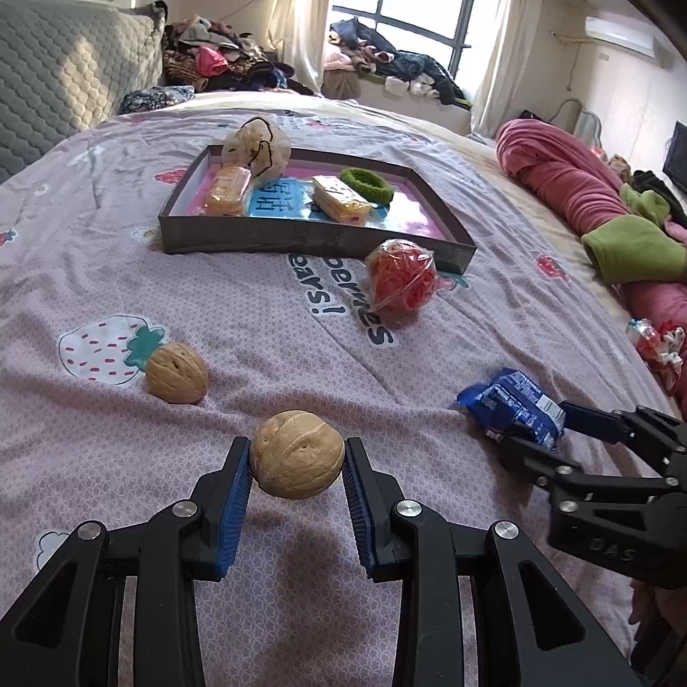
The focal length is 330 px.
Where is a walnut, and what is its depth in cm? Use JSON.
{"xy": [295, 452], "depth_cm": 10.1}
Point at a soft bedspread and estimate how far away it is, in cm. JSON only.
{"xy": [104, 454], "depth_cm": 13.5}
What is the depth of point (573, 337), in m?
0.250
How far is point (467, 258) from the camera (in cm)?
28.3
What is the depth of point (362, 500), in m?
0.086
